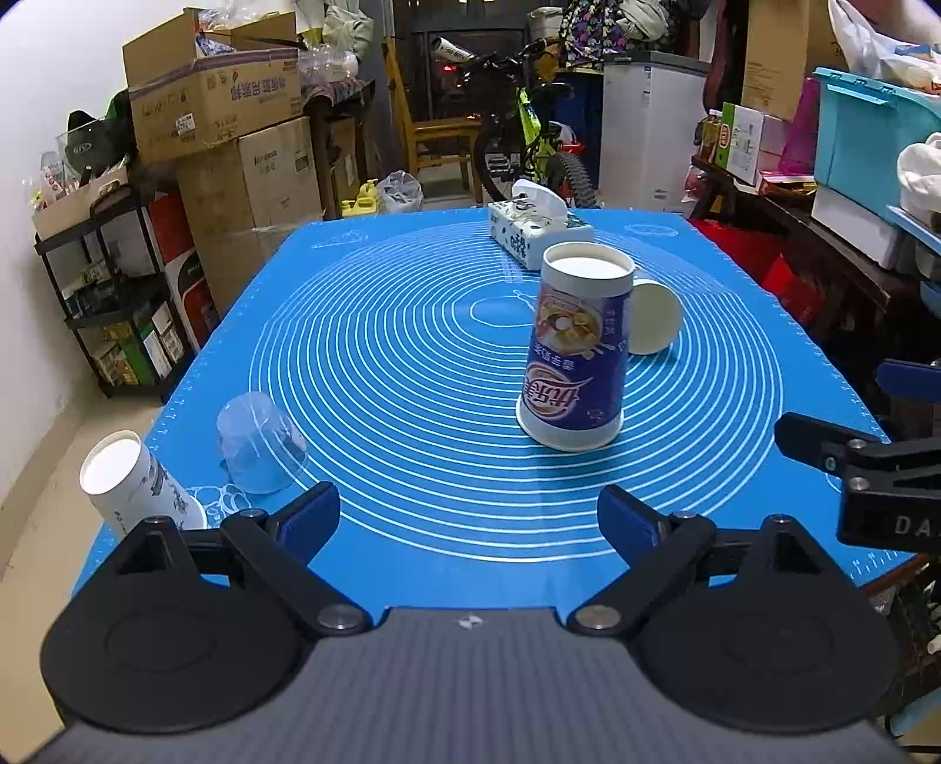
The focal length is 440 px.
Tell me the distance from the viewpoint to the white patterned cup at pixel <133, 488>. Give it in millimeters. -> The white patterned cup at pixel <133, 488> sits about 185 mm away.
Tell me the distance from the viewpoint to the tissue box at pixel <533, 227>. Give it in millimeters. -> The tissue box at pixel <533, 227> sits about 481 mm away.
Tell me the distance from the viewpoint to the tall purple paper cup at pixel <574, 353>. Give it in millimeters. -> The tall purple paper cup at pixel <574, 353> sits about 253 mm away.
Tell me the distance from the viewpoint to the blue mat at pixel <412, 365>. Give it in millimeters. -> The blue mat at pixel <412, 365> sits about 374 mm away.
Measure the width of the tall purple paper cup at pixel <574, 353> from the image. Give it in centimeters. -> Roughly 6.0 cm.
